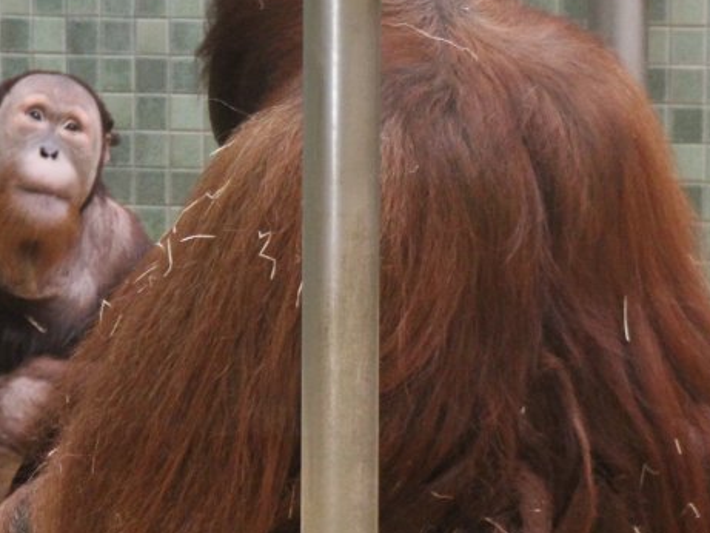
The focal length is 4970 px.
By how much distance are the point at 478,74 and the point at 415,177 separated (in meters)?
0.21

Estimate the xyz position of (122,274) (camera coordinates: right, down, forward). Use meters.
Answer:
(-0.28, 0.01, 6.09)

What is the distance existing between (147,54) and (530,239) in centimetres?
265

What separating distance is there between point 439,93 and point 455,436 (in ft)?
1.07

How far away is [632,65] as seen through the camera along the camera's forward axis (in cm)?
559

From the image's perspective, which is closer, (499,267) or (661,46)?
(499,267)

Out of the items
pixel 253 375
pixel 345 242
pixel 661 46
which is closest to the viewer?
pixel 345 242

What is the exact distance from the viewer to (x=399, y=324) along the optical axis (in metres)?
4.53

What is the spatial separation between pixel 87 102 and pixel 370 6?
226cm

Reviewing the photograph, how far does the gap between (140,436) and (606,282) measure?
1.65 ft

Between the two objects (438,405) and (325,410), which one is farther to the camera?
(438,405)

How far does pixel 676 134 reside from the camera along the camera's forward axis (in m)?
6.89

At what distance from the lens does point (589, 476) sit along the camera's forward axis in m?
4.70

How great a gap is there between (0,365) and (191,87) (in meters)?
1.24

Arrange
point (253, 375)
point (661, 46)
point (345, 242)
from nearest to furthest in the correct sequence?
point (345, 242), point (253, 375), point (661, 46)

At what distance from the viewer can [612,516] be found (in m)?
4.76

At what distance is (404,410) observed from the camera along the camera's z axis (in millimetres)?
4601

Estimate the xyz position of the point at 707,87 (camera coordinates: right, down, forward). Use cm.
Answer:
(49, -25, 688)

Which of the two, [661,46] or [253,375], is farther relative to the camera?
[661,46]

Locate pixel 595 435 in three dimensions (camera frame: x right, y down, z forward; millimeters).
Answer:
(231, 162, 4781)

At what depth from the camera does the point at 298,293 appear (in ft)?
14.8

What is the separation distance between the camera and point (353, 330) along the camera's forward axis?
3.68 meters

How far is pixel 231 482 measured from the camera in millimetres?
4552
